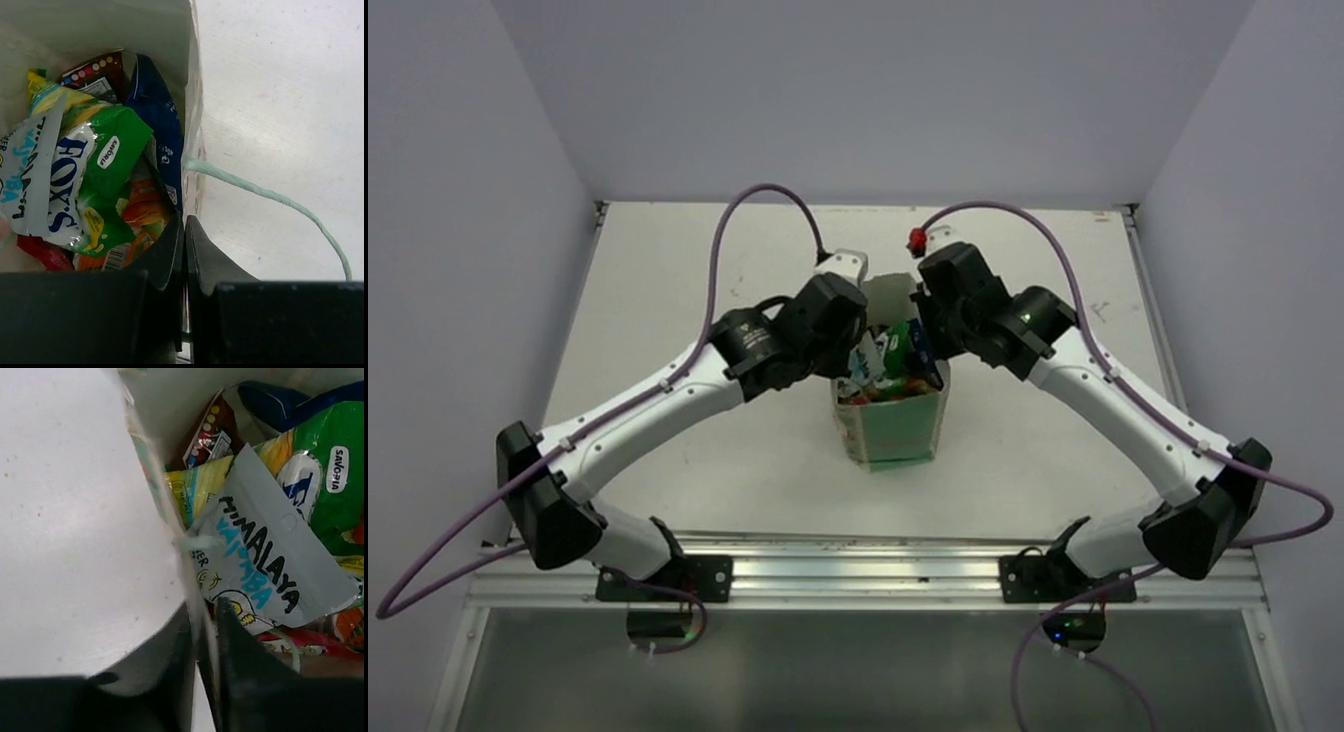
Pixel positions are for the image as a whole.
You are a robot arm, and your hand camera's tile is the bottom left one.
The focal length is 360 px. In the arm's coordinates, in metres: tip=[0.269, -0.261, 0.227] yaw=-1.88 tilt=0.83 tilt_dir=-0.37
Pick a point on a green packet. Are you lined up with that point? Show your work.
Green packet: pixel (337, 471)
Where the gripper would land if lowered straight down: (207, 585)
Offset right in the image: about 0.062 m
Offset up in the image: about 0.059 m
Image right, in the arm's axes = (cos(yaw), sin(yaw)) = (cos(-1.88), sin(-1.88)) = (-0.304, -0.953)
Image up, in the arm's axes = (-sin(yaw), cos(yaw)) = (0.953, -0.304)
Move = offset right * image right + offset up * image up = 0.062 * (-0.304, -0.953) + 0.059 * (0.953, -0.304) = (0.037, -0.077) m
Goal = tip + move = (0.269, -0.261) + (0.037, -0.077) = (0.306, -0.338) m
Distance to move = sqrt(0.037^2 + (-0.077)^2) = 0.085 m
Lined up (within 0.02 m)? 0.085 >= 0.02, so no
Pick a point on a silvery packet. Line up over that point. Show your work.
Silvery packet: pixel (269, 560)
Where the gripper would land if lowered straight down: (207, 585)
Offset right in the image: about 0.030 m
Offset up in the image: about 0.015 m
Image right, in the arm's axes = (cos(yaw), sin(yaw)) = (cos(-1.88), sin(-1.88)) = (-0.304, -0.953)
Image up, in the arm's axes = (-sin(yaw), cos(yaw)) = (0.953, -0.304)
Move = offset right * image right + offset up * image up = 0.030 * (-0.304, -0.953) + 0.015 * (0.953, -0.304) = (0.005, -0.033) m
Goal = tip + move = (0.269, -0.261) + (0.005, -0.033) = (0.274, -0.294) m
Distance to move = sqrt(0.005^2 + (-0.033)^2) = 0.033 m
Lined up to begin with (within 0.02 m)? 0.033 >= 0.02, so no
